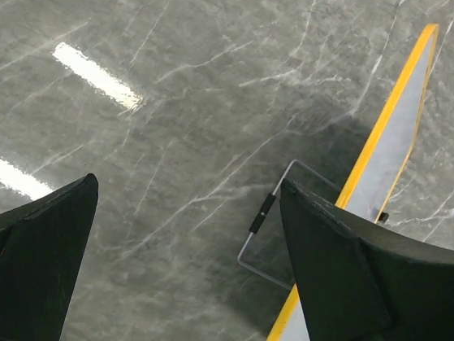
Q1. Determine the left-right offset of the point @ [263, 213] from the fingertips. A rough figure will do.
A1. right 9 centimeters

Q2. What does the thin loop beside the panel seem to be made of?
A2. It seems to be made of metal wire, with a black section on one side.

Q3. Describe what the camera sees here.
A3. The view looks down on a grey floor with pale marble-like veins and bright light reflections at the left. On the right is a light panel with coloured edging, next to a thin wire loop with a dark section on it. Two dark gripper fingers reach in from the bottom of the picture.

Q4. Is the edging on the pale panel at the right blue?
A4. No, it's yellow-orange.

